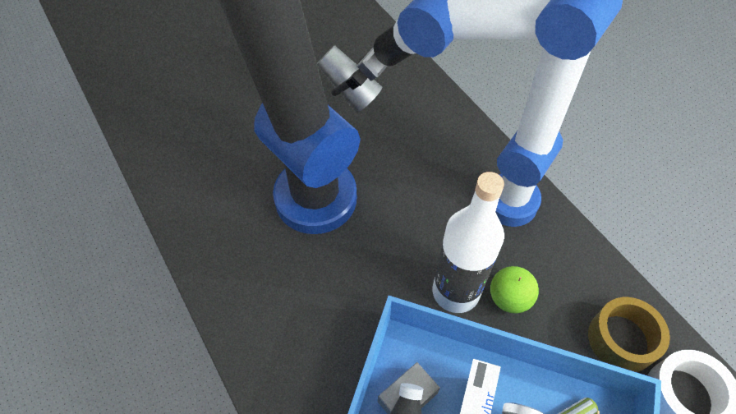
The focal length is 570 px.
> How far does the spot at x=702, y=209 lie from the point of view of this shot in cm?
171.3 cm.
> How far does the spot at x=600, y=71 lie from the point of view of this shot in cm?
202.4 cm.
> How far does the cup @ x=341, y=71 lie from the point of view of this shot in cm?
97.4 cm.
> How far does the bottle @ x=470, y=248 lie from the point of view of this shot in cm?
71.8 cm.
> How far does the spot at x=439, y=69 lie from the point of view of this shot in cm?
116.5 cm.
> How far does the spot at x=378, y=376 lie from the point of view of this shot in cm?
82.6 cm.
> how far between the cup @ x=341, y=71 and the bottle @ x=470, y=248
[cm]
42.2 cm.
